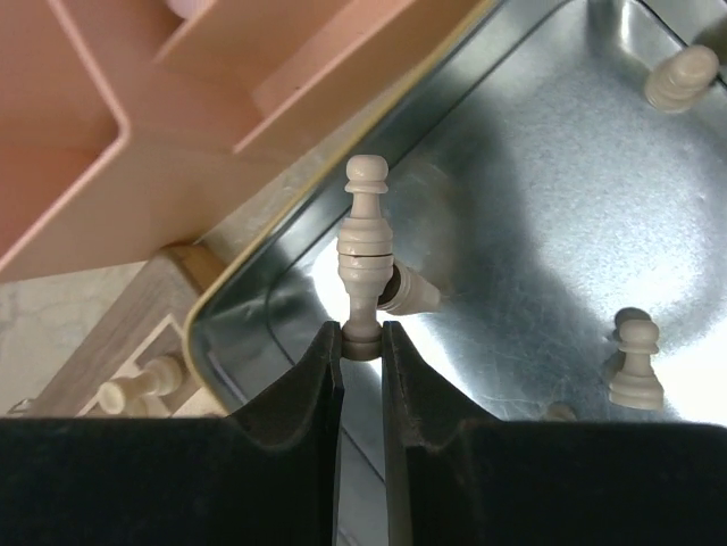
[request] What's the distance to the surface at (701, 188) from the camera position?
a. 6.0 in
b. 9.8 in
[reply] a.
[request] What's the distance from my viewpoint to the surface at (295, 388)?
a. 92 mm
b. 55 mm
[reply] a.
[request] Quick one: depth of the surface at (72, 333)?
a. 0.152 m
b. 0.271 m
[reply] b.
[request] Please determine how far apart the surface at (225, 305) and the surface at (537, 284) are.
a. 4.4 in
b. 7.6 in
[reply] a.
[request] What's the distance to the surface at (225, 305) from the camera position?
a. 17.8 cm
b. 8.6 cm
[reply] a.
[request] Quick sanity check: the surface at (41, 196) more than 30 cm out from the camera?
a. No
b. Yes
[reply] a.
